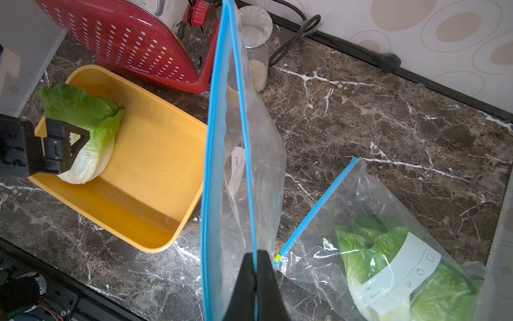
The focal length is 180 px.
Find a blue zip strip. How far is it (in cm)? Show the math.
Pixel: (334, 186)
Endpoints: (281, 255), (356, 157)
Apparent size = sqrt((356 - 281)^2 + (255 - 157)^2) = 123 px
Actual size: about 24.0 cm
Depth = focal length * actual size / apparent size = 180 * 24.0 / 123 = 35.1 cm
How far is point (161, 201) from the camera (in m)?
0.405
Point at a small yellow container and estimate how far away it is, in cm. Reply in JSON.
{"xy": [141, 197], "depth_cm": 40.7}
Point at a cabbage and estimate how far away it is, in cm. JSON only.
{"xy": [89, 111], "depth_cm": 33.9}
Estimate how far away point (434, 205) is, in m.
0.398
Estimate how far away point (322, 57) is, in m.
0.443
